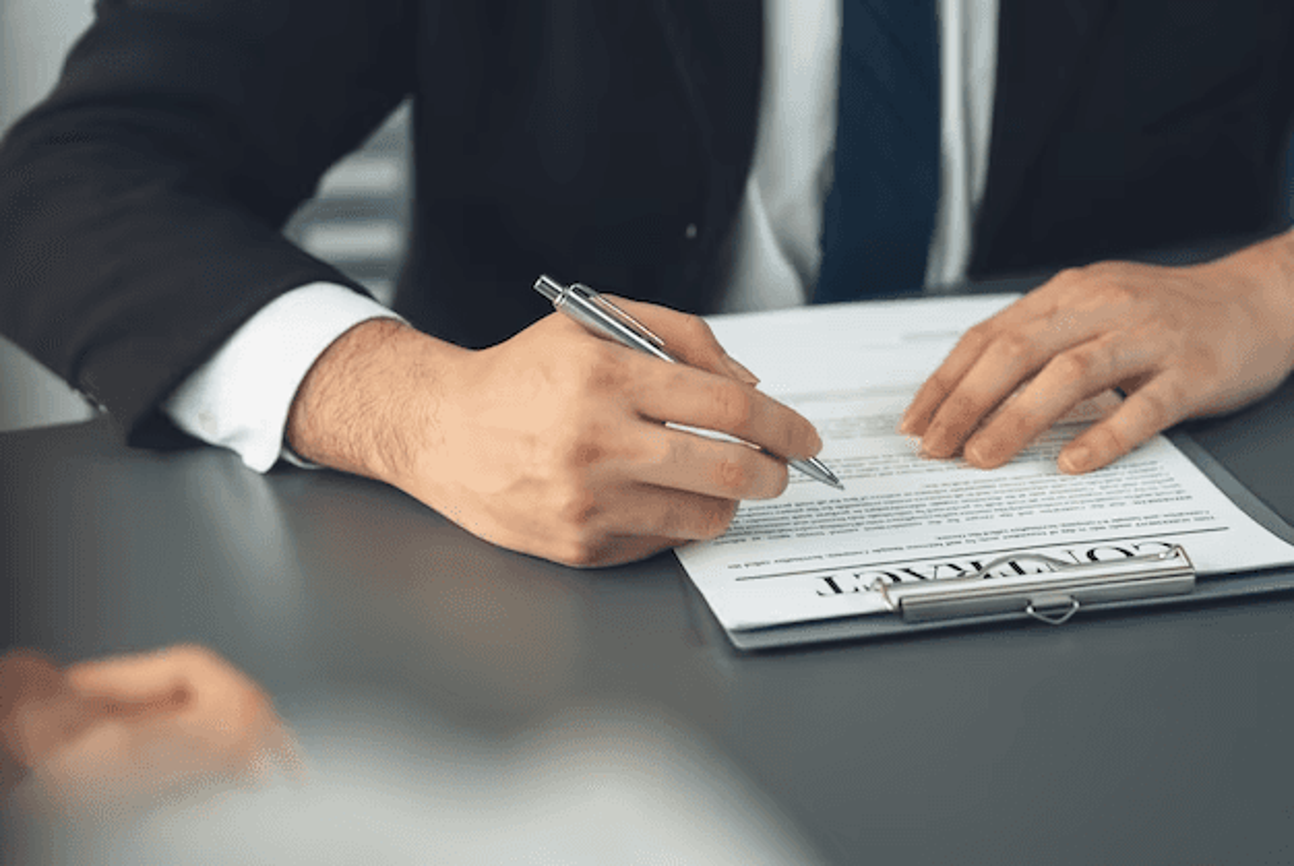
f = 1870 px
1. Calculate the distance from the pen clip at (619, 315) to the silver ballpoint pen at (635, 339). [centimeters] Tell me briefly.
Estimated: 1.1 cm.
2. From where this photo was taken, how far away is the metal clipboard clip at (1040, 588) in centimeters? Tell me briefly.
65.1 cm from the camera.
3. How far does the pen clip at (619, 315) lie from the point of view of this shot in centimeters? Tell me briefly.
Around 68.8 cm.
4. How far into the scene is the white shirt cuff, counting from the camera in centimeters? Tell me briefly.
The white shirt cuff sits about 76.6 cm away.
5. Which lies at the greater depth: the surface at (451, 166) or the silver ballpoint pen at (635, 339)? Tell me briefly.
The surface at (451, 166) is further away.
